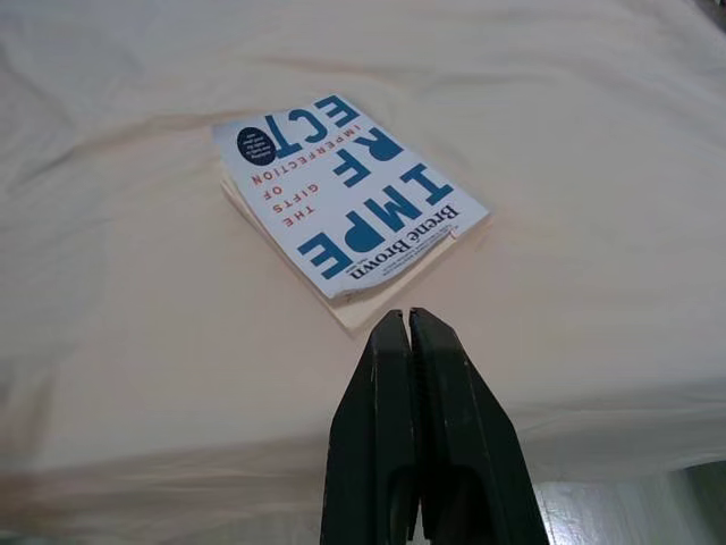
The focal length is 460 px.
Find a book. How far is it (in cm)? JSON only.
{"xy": [359, 215], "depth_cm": 35.8}
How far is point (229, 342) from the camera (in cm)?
35.7
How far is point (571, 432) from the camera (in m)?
0.310
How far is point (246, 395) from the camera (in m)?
0.336
